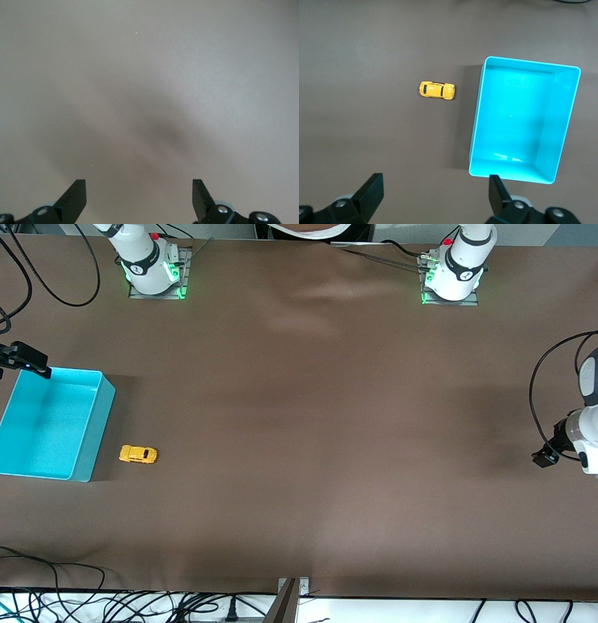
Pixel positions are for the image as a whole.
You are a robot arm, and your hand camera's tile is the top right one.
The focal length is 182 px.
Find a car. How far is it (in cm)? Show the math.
Pixel: (437, 90)
Endpoints: (419, 88), (455, 92)
Size in the image = sqrt((455 - 419)^2 + (92 - 88)^2) = 36 px
True size ≈ 10.9 cm
Distance = focal length * true size / size in the image = 182 * 10.9 / 36 = 55.1 cm
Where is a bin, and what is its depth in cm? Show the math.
Pixel: (476, 121)
Endpoints: (475, 114), (568, 127)
Size in the image = sqrt((568 - 475)^2 + (127 - 114)^2) = 94 px
True size ≈ 23.9 cm
Distance = focal length * true size / size in the image = 182 * 23.9 / 94 = 46.3 cm
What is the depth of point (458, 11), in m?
0.523
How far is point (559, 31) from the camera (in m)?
0.528
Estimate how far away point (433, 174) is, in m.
0.607
